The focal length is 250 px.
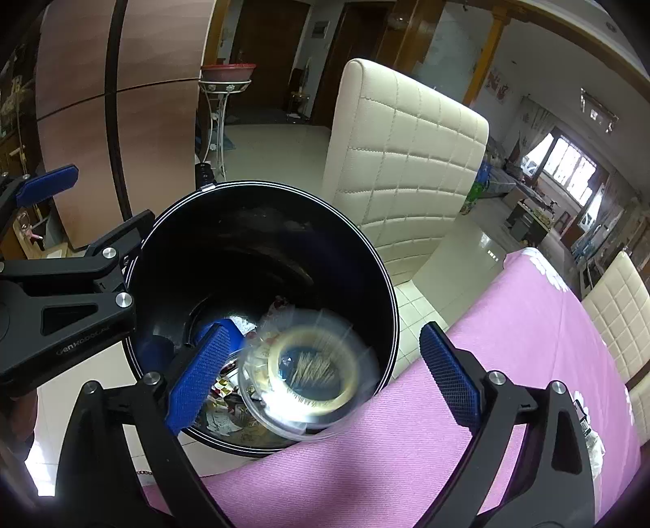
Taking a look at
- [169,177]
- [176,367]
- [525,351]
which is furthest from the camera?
[169,177]

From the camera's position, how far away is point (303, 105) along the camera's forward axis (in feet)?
10.20

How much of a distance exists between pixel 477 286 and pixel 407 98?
1.67m

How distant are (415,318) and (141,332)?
1.981 ft

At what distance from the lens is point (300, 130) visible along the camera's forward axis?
2811 millimetres

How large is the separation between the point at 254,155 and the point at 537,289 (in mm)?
2240

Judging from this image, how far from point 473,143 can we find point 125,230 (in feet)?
1.80

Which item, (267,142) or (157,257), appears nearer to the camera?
(157,257)

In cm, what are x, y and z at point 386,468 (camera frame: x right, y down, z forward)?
(4.1, 13.5, 11.9)

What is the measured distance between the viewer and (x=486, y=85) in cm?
247.4

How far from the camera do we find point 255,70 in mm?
2688

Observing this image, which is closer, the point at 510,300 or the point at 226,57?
the point at 510,300

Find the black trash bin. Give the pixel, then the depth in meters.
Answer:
[378, 260], 0.217 meters

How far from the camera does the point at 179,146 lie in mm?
924

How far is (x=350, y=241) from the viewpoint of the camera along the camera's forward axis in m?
0.23

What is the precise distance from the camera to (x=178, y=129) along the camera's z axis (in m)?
0.86

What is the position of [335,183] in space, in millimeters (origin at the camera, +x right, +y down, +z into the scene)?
(14, -101, 314)

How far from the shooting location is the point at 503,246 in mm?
2149
